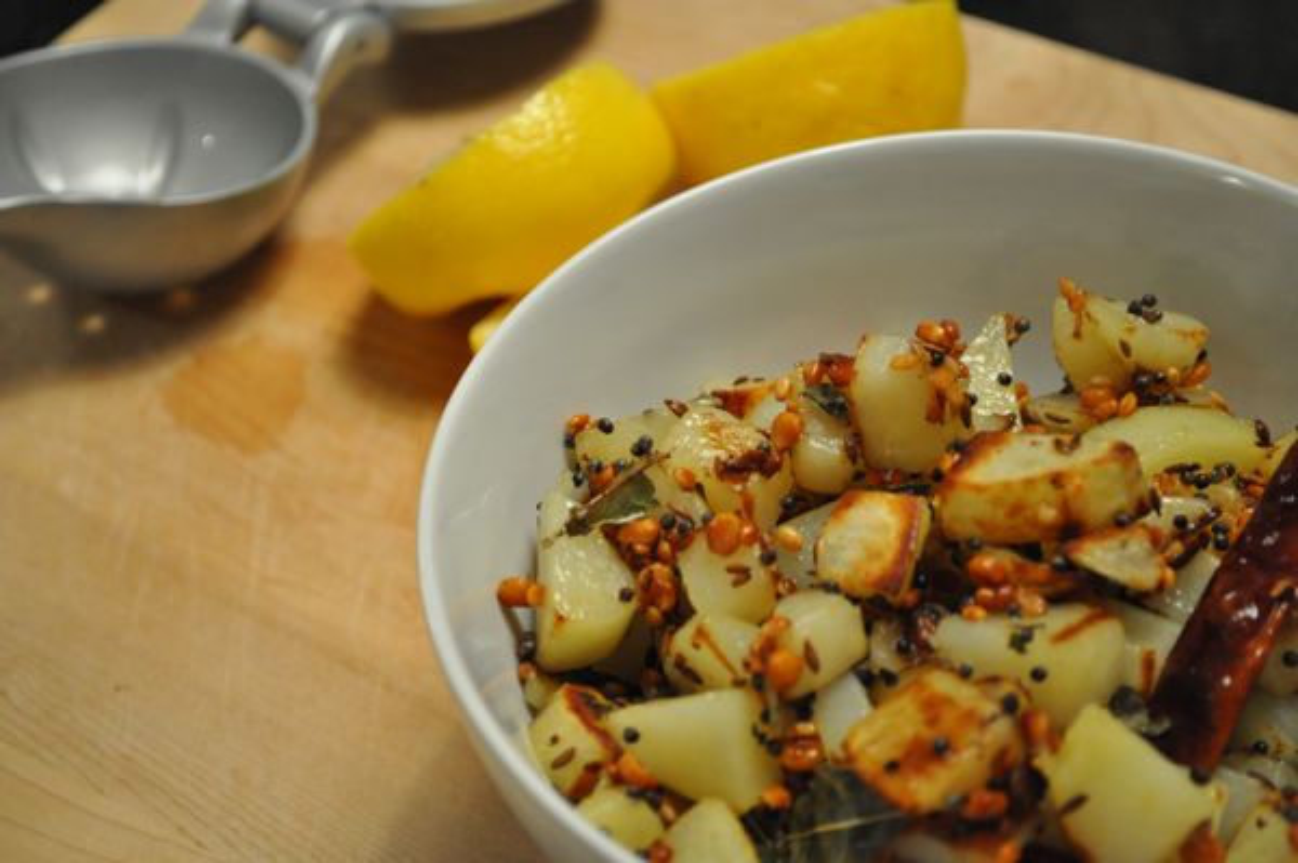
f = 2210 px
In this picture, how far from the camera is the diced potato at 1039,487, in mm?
Its depth is about 308mm.
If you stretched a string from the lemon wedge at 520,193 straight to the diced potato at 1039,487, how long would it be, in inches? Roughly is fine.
That's roughly 6in.
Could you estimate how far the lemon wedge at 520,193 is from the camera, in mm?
Its depth is about 420mm.
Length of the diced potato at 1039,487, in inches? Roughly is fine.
I make the diced potato at 1039,487 about 1in.
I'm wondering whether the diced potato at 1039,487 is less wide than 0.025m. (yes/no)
Yes.
